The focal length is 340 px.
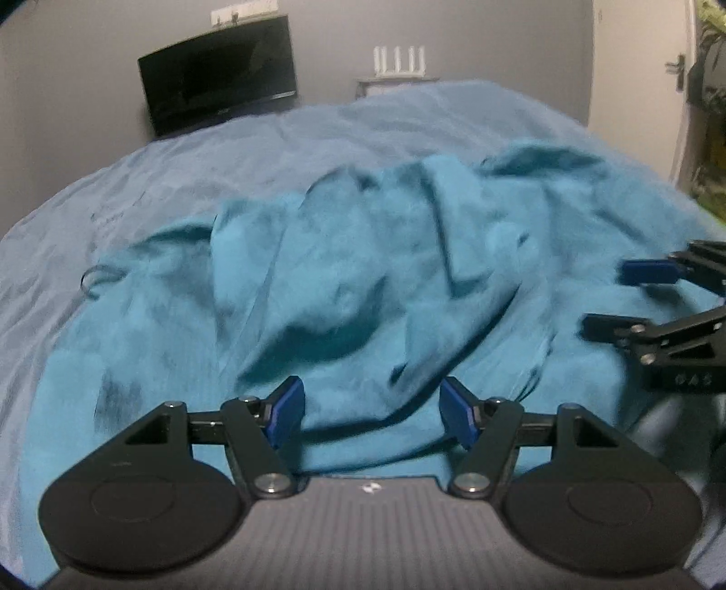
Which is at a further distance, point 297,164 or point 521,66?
point 521,66

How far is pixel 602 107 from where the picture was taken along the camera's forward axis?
177.9 cm

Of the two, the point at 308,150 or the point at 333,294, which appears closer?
the point at 333,294

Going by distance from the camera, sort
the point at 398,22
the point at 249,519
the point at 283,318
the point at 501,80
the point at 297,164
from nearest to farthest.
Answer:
the point at 249,519 < the point at 283,318 < the point at 297,164 < the point at 398,22 < the point at 501,80

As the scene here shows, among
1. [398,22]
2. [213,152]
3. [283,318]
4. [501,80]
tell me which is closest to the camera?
[283,318]

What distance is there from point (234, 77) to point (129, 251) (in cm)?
156.3

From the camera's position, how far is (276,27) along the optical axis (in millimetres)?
1208

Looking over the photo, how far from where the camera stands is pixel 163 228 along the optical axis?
328 mm

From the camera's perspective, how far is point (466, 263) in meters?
0.216

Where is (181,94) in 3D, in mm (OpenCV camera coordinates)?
(-960, -1106, 1295)

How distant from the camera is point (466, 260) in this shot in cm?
21.7

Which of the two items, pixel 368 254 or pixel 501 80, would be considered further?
pixel 501 80

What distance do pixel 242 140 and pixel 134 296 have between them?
1.964 feet

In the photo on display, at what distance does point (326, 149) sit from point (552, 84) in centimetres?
225.7

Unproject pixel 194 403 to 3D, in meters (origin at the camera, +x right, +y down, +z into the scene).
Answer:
(-0.117, 0.065, 0.204)

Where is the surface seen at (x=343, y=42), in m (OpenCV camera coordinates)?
(-0.126, -1.455, 1.432)

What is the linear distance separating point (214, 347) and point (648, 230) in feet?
1.306

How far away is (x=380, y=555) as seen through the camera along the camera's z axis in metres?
0.042

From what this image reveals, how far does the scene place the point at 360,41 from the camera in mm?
1441

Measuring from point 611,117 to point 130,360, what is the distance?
2948mm

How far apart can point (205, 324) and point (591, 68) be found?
299.9 cm

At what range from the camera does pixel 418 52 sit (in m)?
1.534

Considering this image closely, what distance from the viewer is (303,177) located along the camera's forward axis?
1.563ft
